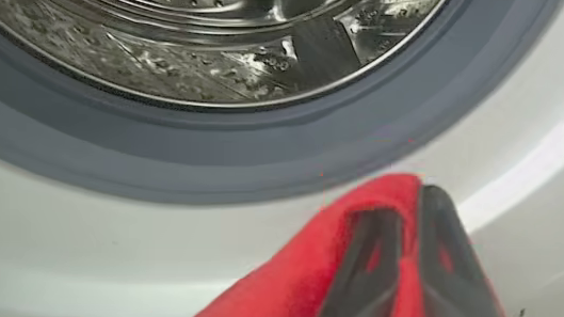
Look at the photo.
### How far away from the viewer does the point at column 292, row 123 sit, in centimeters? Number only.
35.5

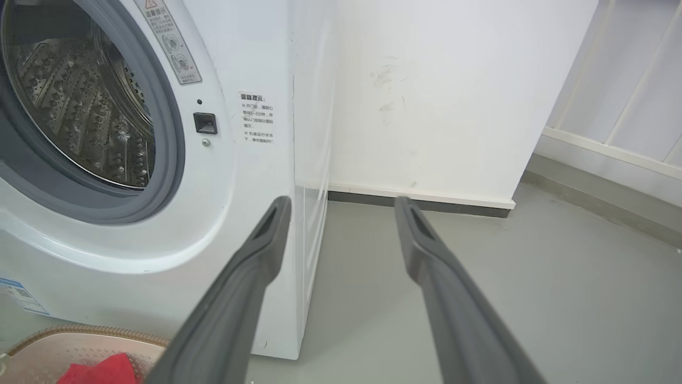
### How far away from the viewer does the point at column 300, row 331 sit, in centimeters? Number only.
49.0

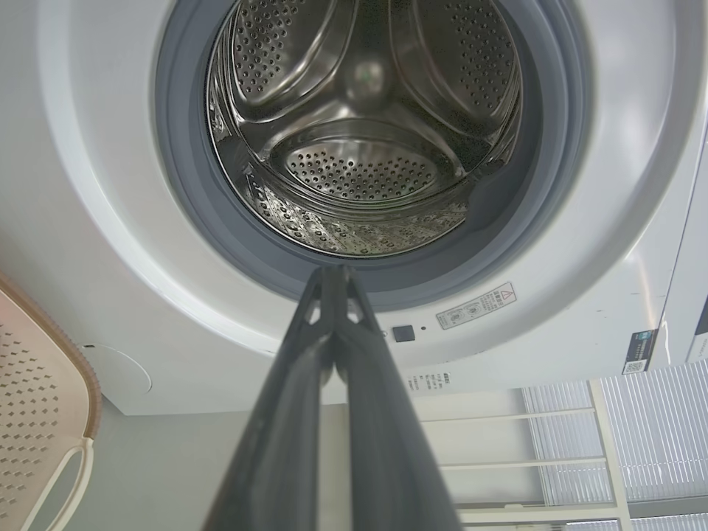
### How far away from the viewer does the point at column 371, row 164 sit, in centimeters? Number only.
70.6

